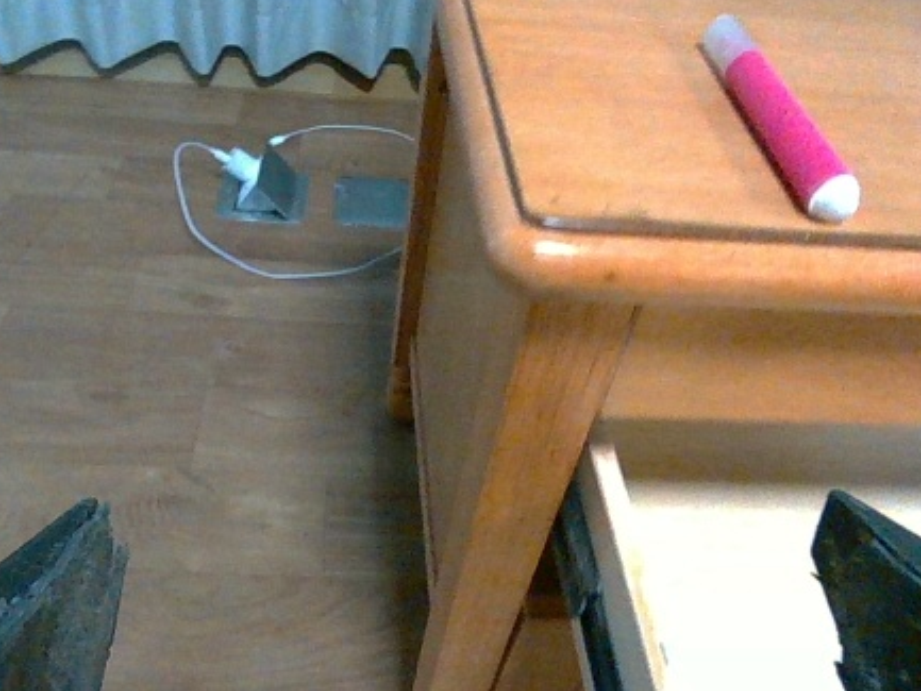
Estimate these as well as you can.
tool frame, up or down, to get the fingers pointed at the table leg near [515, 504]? down
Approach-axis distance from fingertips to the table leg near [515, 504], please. 21.0 centimetres
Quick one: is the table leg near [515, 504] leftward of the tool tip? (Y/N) N
